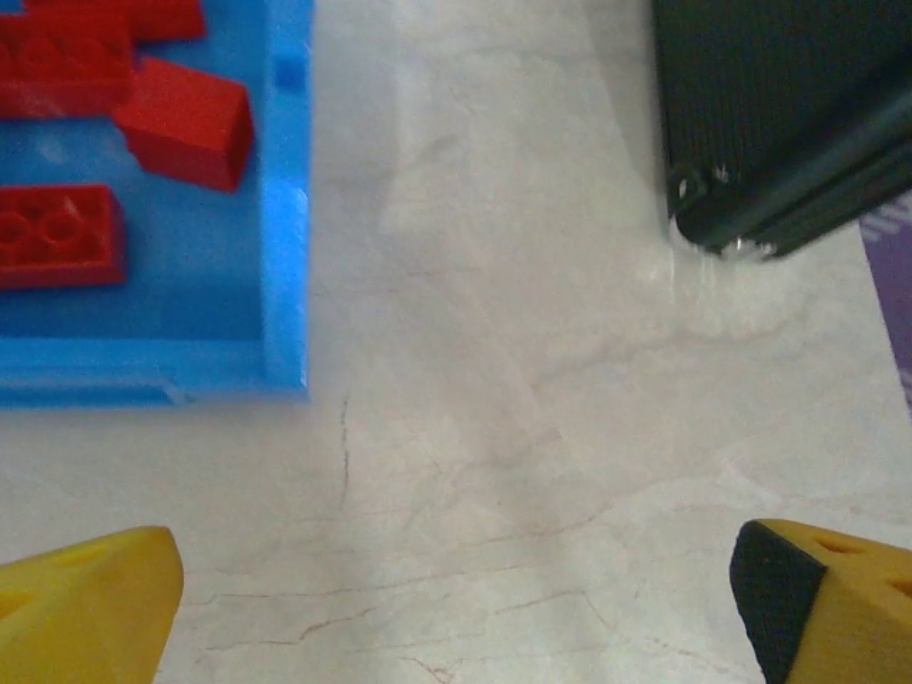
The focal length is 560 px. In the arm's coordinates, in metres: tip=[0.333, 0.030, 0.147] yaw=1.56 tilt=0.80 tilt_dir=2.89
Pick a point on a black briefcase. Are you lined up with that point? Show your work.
Black briefcase: pixel (784, 114)
Spot straight below the gripper: (373, 538)
Error right in the picture: about 0.143 m
Error up in the picture: about 0.155 m
Picture right, in the arm's axes = (cos(yaw), sin(yaw)) = (cos(1.56), sin(1.56)) = (0.011, 1.000)
Picture up, in the arm's axes = (-sin(yaw), cos(yaw)) = (-1.000, 0.011)
Move = error right * picture right + error up * picture up = 0.143 * (0.011, 1.000) + 0.155 * (-1.000, 0.011) = (-0.153, 0.145) m
New position = tip + move = (0.333, 0.030) + (-0.153, 0.145) = (0.180, 0.175) m
Length of the move = sqrt((-0.153)^2 + 0.145^2) = 0.211 m
Lined up (within 0.02 m)? 0.211 >= 0.02, so no
